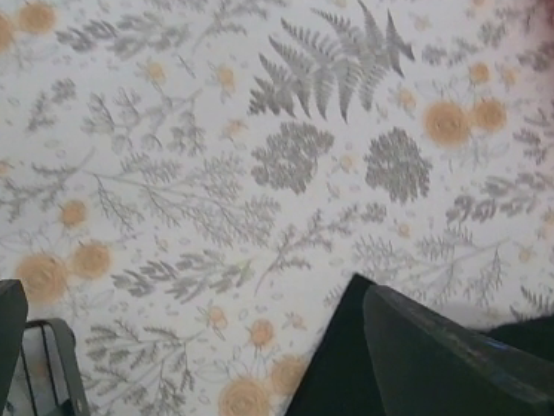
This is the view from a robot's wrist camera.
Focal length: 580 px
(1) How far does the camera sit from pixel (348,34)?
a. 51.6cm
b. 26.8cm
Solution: a. 51.6cm
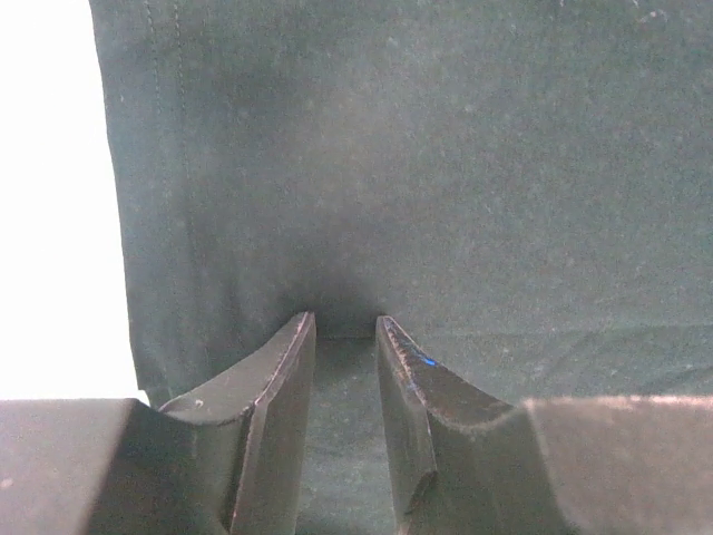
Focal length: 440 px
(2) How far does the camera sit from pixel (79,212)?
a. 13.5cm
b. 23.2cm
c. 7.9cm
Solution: a. 13.5cm
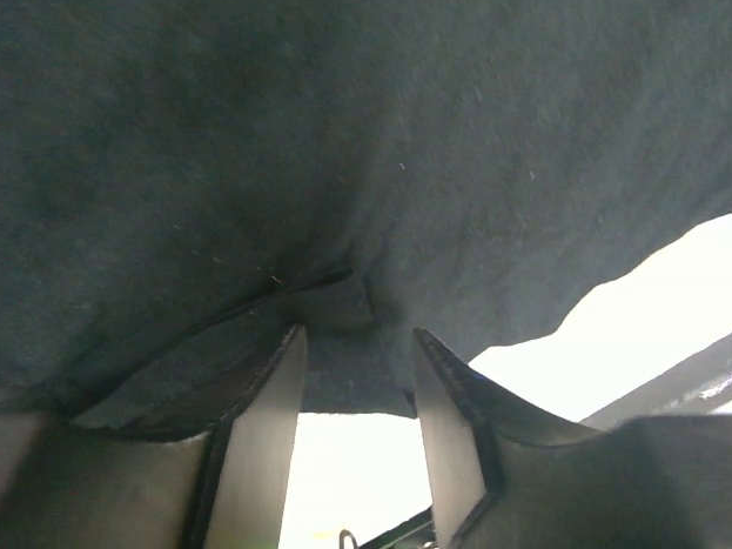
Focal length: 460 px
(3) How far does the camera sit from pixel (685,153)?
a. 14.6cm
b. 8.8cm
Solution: a. 14.6cm
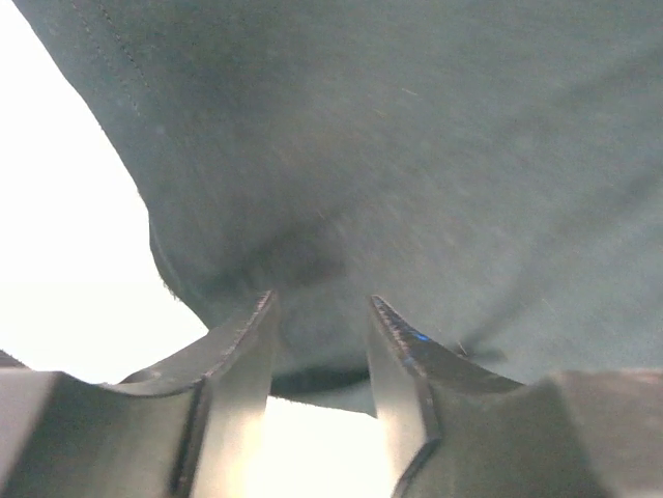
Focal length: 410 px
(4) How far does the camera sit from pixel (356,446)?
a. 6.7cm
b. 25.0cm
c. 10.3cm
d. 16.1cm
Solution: b. 25.0cm
